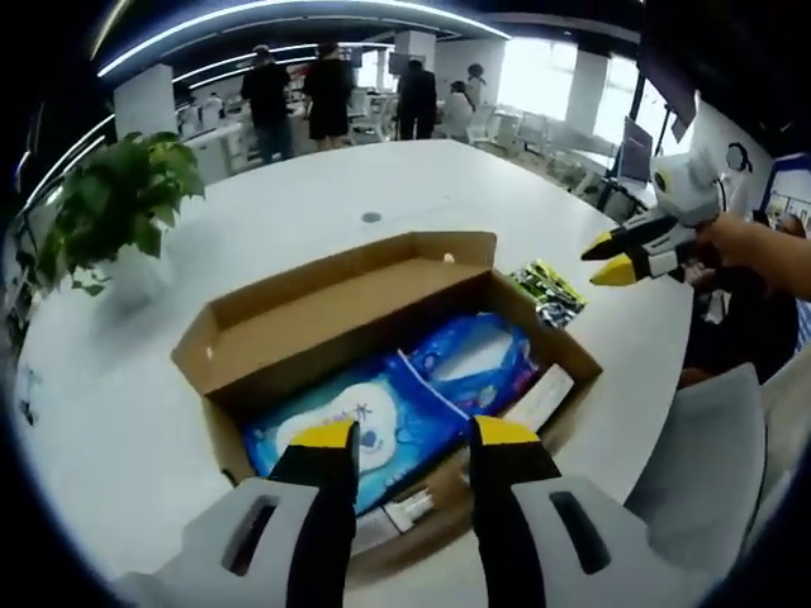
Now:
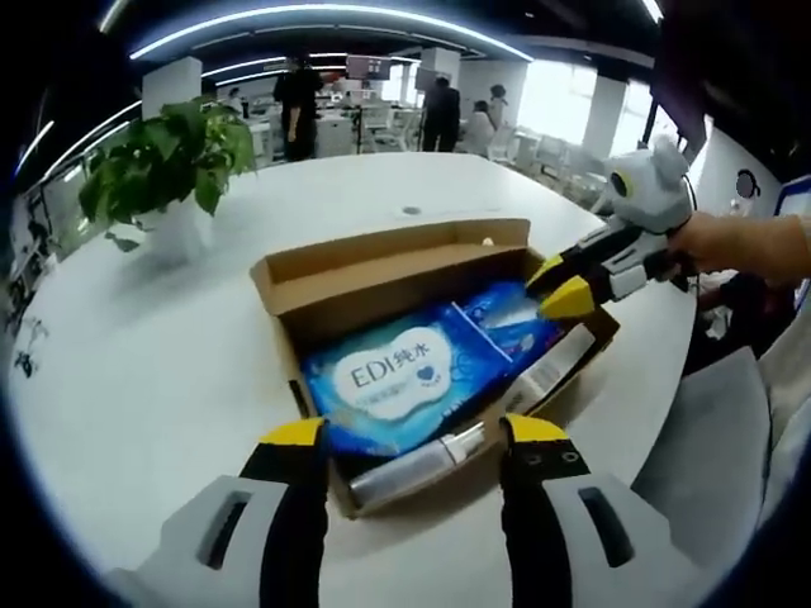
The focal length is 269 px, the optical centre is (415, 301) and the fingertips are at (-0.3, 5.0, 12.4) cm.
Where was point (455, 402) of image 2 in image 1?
[399, 471]
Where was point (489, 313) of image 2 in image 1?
[441, 361]
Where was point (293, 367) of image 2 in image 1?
[228, 448]
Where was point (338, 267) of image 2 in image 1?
[289, 302]
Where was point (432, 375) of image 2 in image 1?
[374, 441]
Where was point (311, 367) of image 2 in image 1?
[254, 432]
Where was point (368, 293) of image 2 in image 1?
[303, 355]
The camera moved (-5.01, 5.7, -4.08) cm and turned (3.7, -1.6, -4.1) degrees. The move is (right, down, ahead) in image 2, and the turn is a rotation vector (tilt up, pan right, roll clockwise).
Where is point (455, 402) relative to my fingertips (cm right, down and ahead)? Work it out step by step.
Same point in image 1: (399, 471)
Lens distortion: too large to triangulate
Estimated depth: about 21.2 cm
Right of the camera: about 3.3 cm
Down from the camera: about 8.4 cm
Offset = (right, down, depth) - fingertips = (3.3, 8.4, 21.2) - (-0.3, 5.0, 12.4) = (3.6, 3.4, 8.8) cm
Between the fingers? no
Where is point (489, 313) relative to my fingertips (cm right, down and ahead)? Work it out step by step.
Same point in image 1: (441, 361)
Lens distortion: small
With the camera's turn undone = (441, 361) rotated by (-3.7, 1.6, 4.1) degrees = (444, 382)
Disparity in y = 382 - 313 = 69 px
Pixels from centre = 382 - 301 = 81 px
Depth = (focal length * move down - pixels from centre * move ahead) / disparity = (269 * 5.7 - 81 * (-4.08)) / 69 = (1533.3 - (-330.48)) / 69 = 1863.78 / 69 = 27.0 cm
Right of the camera: about 7.6 cm
Down from the camera: about 1.2 cm
Offset = (right, down, depth) - fingertips = (7.6, 1.2, 27.0) - (-0.3, 5.0, 12.4) = (7.9, -3.8, 14.6) cm
Between the fingers? no
